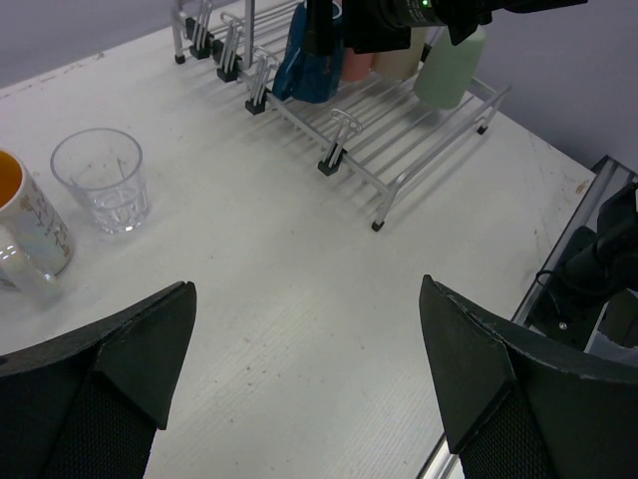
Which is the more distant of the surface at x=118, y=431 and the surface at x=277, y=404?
The surface at x=277, y=404.
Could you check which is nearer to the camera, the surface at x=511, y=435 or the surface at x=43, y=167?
The surface at x=511, y=435.
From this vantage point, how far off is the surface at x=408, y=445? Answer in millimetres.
380 millimetres.
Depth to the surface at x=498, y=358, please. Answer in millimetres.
85 millimetres.
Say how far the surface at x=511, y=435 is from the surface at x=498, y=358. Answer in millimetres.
16 millimetres.
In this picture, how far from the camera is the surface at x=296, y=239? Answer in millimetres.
479 millimetres.
